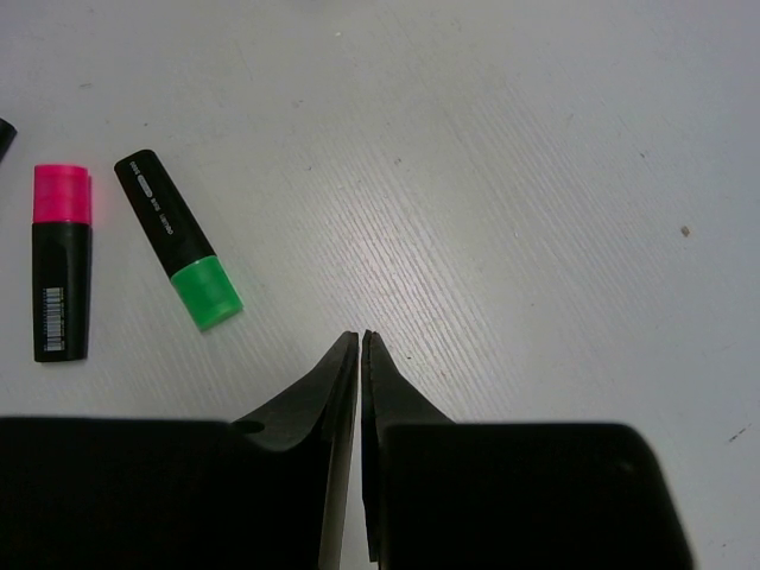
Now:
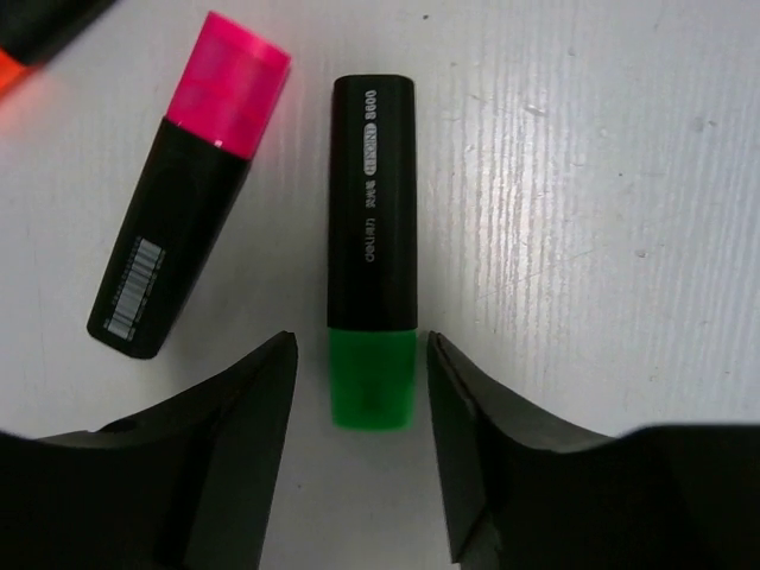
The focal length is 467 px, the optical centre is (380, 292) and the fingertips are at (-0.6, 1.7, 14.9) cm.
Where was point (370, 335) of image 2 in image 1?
[188, 268]
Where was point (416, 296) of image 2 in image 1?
[206, 239]
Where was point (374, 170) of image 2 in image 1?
[152, 193]
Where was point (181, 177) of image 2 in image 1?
[53, 246]
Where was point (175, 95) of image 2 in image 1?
[34, 211]
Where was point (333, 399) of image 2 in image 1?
[191, 316]
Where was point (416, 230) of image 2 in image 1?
[190, 211]
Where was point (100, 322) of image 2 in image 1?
[41, 349]
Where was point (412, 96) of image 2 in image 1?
[154, 155]
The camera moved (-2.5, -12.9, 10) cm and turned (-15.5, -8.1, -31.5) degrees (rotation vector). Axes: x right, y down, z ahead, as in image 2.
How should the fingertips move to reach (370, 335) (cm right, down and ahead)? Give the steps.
Same point in image 1: (188, 268)
Lens distortion: small
Without the rotation = (188, 268) rotated by (15.5, 8.1, 31.5) degrees = (323, 61)
Parallax in y = 61 - 335 = -274 px
Pixels from centre = 61 - 292 = -231 px
Depth = (focal length × move down - pixels from centre × move ahead) / parallax = (467 × (-12.9) - (-231) × 10) / (-274) = (-6024.3 - (-2310)) / (-274) = -3714.3 / (-274) = 13.6 cm
Right of the camera = (x - centre x) × depth / focal length = (370 - 380) × 13.6 / 467 = -0.3 cm
Down from the camera = (y - centre y) × depth / focal length = (335 - 292) × 13.6 / 467 = 1.3 cm
From the fingertips = (right, down, depth) - fingertips = (-0.3, 1.3, 13.6) - (-0.6, 1.7, 14.9) = (0.3, -0.4, -1.3) cm
Would the fingertips close on that exact spot? maybe
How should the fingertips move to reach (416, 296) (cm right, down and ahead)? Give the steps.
Same point in image 1: (206, 239)
Lens distortion: small
Without the rotation = (206, 239) rotated by (15.5, 8.1, 31.5) degrees = (353, 41)
Parallax in y = 41 - 296 = -255 px
Pixels from centre = 41 - 292 = -251 px
Depth = (focal length × move down - pixels from centre × move ahead) / parallax = (467 × (-12.9) - (-251) × 10) / (-255) = (-6024.3 - (-2510)) / (-255) = -3514.3 / (-255) = 13.8 cm
Right of the camera = (x - centre x) × depth / focal length = (416 - 380) × 13.8 / 467 = 1.1 cm
Down from the camera = (y - centre y) × depth / focal length = (296 - 292) × 13.8 / 467 = 0.1 cm
From the fingertips = (right, down, depth) - fingertips = (1.1, 0.1, 13.8) - (-0.6, 1.7, 14.9) = (1.7, -1.6, -1.1) cm
Would the fingertips close on that exact spot? no
